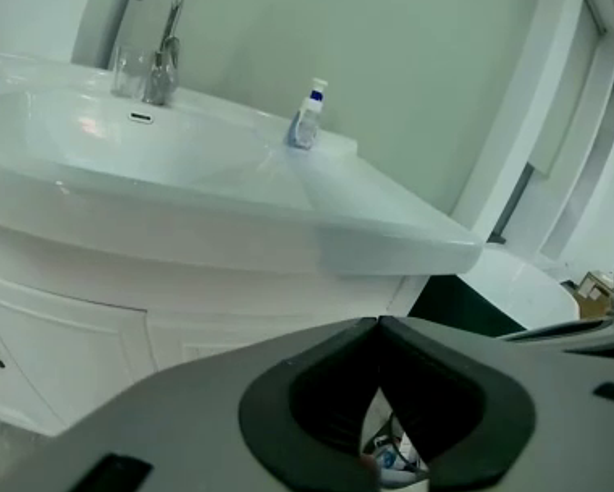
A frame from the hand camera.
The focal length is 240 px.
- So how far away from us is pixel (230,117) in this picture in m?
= 0.517
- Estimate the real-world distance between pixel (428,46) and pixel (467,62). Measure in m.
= 0.221
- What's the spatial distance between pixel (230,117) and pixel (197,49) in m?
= 0.270
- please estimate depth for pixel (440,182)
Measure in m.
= 0.980
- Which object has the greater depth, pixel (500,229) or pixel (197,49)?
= pixel (500,229)
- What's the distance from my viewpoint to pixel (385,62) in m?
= 0.640
